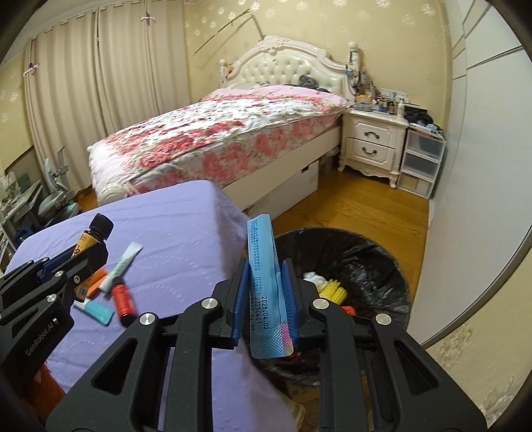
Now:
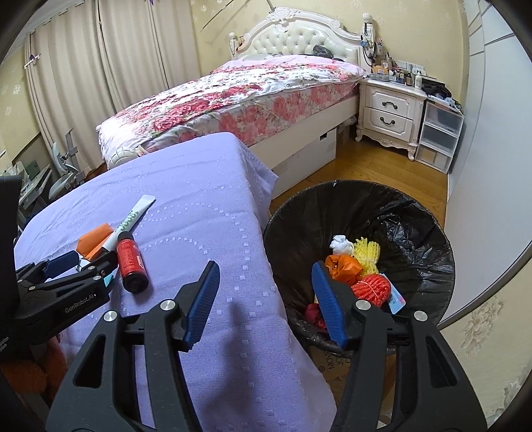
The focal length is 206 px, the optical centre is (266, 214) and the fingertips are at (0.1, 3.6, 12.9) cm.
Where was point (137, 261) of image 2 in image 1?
[129, 304]
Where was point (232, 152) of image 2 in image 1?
[208, 204]
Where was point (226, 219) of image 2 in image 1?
[199, 274]
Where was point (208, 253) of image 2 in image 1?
[184, 301]
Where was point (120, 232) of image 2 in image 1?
[114, 277]
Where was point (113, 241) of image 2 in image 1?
[108, 284]
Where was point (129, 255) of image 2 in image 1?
[123, 298]
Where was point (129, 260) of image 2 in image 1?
[124, 303]
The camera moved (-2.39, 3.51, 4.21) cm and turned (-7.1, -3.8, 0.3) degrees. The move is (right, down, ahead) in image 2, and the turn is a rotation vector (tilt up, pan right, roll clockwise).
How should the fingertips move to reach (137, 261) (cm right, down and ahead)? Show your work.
In image 1: (129, 304)
Lens distortion: too large to triangulate
Depth ≈ 14.7 cm
Right of the camera ≈ -11.0 cm
Down from the camera ≈ 4.0 cm
Offset = (right, down, depth) − fingertips = (-11.0, 4.0, 14.7) − (0.1, 3.6, 12.9) = (-11.1, 0.4, 1.8) cm
Is that point where the fingertips would close? no
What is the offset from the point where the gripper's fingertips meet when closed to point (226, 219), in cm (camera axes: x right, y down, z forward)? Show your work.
In image 1: (199, 274)
Lens distortion: too large to triangulate
Depth ≈ 18.6 cm
Right of the camera = (x − centre x) × depth / focal length = (226 − 266) × 18.6 / 206 = -3.6 cm
Down from the camera = (y − centre y) × depth / focal length = (219 − 214) × 18.6 / 206 = 0.5 cm
Offset = (right, down, depth) − fingertips = (-3.6, 0.5, 18.6) − (0.1, 3.6, 12.9) = (-3.7, -3.1, 5.7) cm
Is that point where the fingertips would close? no
